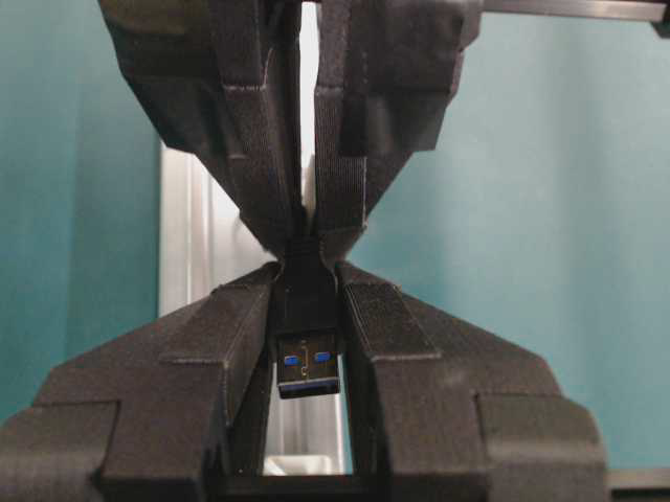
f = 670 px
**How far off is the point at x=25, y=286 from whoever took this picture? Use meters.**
About 0.251 m.

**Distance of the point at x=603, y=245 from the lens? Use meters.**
About 0.246 m.

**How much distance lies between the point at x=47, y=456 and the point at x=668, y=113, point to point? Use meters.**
About 0.263 m.

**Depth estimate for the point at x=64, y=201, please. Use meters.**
About 0.260 m.

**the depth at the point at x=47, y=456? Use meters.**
About 0.071 m.

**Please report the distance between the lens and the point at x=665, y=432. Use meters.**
About 0.227 m.

